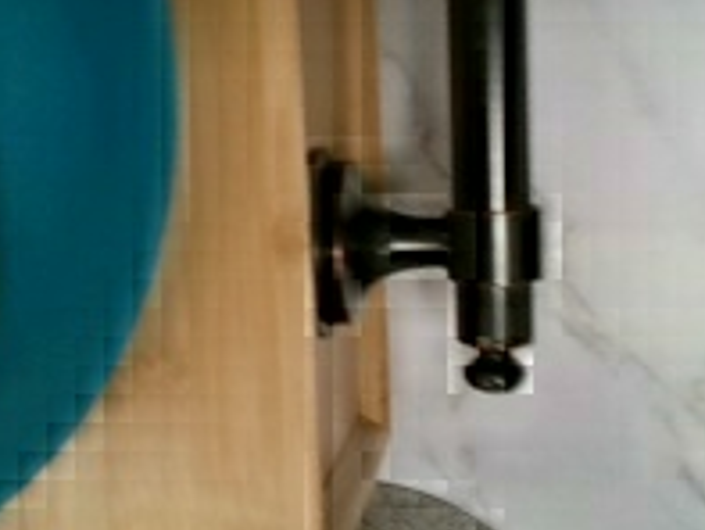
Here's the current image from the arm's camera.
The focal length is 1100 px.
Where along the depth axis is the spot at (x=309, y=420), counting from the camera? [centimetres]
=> The camera is 25.9cm from the spot at (x=309, y=420).
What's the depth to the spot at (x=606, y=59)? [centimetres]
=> I'd say 35.8cm.
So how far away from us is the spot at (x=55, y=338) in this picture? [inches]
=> About 9.9in.
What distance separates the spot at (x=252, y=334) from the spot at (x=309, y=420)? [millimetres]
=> It's about 24mm.
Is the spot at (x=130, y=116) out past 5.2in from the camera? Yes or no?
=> yes
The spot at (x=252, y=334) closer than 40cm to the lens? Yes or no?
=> yes
